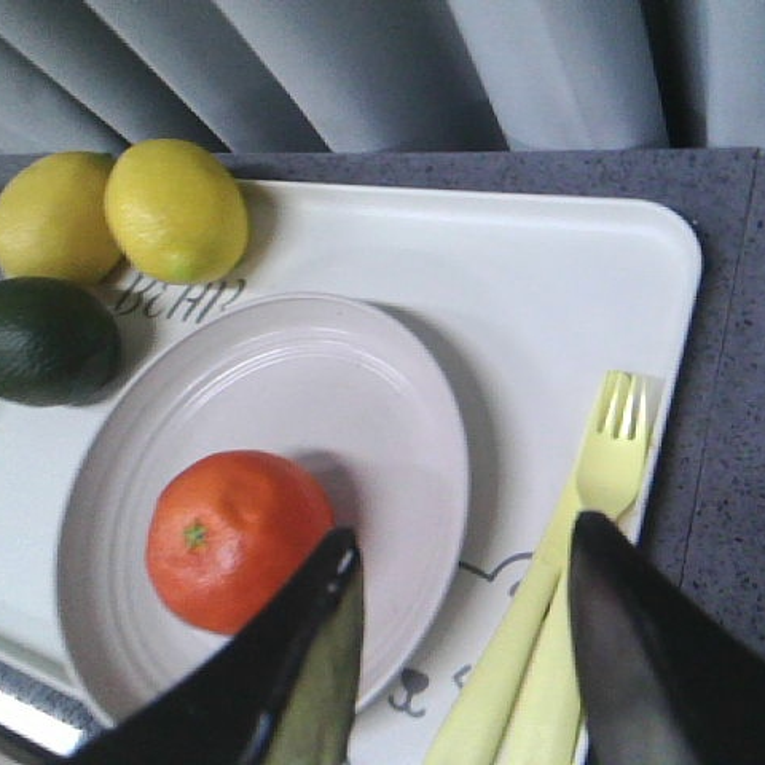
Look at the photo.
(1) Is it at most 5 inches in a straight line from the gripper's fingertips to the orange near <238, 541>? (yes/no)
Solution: no
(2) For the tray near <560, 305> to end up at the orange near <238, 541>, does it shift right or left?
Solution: left
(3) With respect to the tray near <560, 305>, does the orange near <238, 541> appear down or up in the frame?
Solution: down
